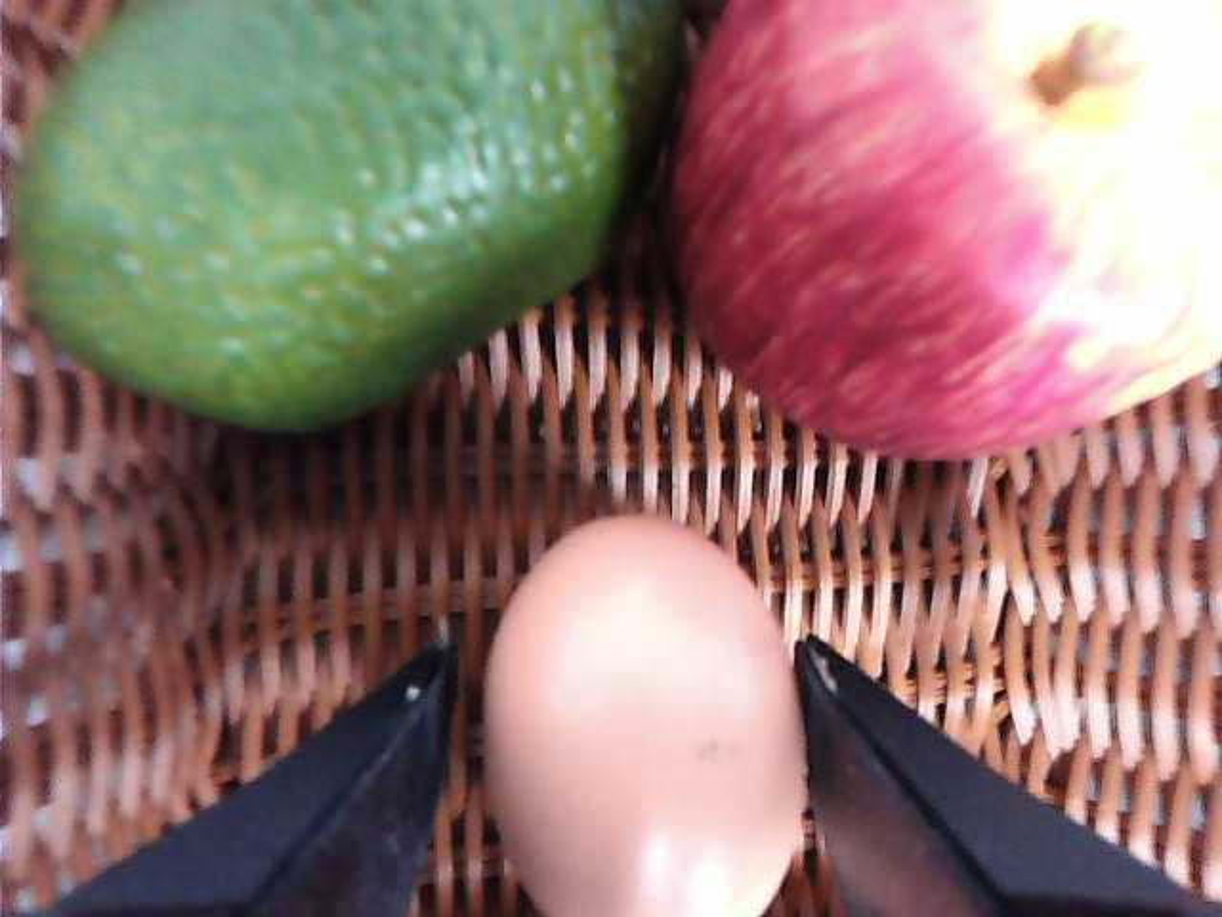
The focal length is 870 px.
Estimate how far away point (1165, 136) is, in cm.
7.9
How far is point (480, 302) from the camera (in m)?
0.10
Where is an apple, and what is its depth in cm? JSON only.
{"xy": [948, 205], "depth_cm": 7.8}
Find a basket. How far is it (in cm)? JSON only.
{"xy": [214, 583], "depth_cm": 13.2}
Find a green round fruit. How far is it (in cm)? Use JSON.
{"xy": [287, 201], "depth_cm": 8.5}
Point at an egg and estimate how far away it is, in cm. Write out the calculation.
Position in the image: (646, 759)
Edge pixels: (485, 717), (799, 717)
Size in the image = 799 - 485 = 314 px
Physical size ~ 4.0 cm
Depth = focal length * physical size / size in the image = 870 * 4.0 / 314 = 11.1 cm
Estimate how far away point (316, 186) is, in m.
0.09
